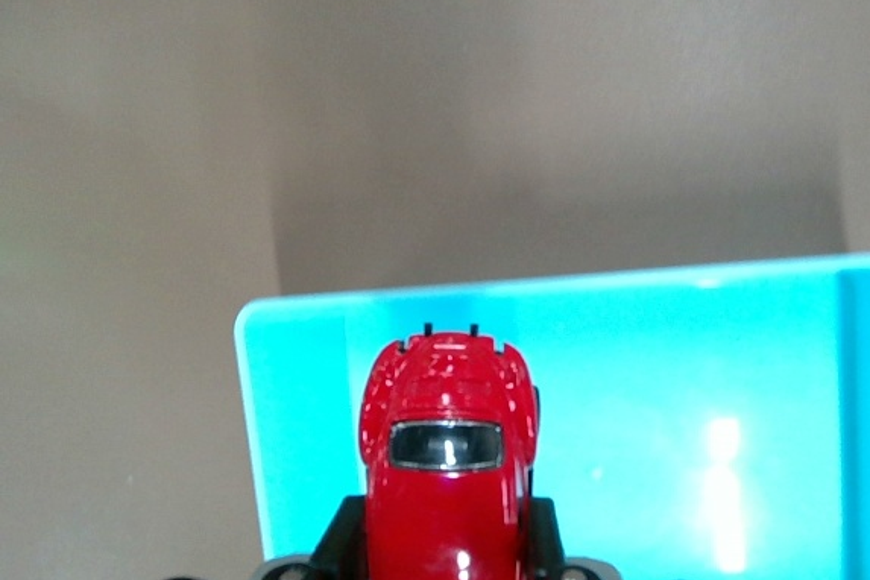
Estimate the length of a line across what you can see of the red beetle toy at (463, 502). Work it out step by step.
True span ≈ 4.0 cm
Edges: (365, 502), (530, 502)
Span in the image = 530 - 365 = 165 px
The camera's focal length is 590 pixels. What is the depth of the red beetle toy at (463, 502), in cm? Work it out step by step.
Distance = focal length × true span / span in the image = 590 × 4.0 / 165 = 14.3 cm
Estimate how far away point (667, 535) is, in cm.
33.9
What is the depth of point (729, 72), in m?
0.305
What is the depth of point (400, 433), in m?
0.134
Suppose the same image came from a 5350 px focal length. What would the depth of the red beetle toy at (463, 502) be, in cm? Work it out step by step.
Distance = focal length × true span / span in the image = 5350 × 4.0 / 165 = 129.7 cm
